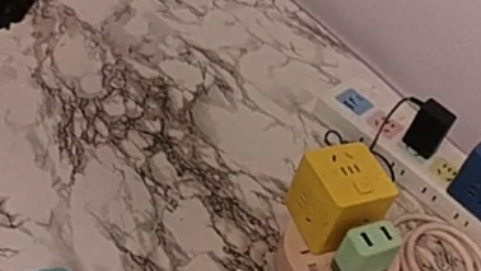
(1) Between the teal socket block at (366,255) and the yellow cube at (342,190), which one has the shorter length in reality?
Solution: the teal socket block
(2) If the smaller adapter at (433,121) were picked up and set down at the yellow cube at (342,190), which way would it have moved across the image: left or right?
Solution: left
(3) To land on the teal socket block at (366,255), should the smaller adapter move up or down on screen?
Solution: down
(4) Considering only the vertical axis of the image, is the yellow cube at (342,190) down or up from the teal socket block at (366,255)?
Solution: up
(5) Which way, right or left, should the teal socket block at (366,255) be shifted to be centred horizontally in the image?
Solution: left
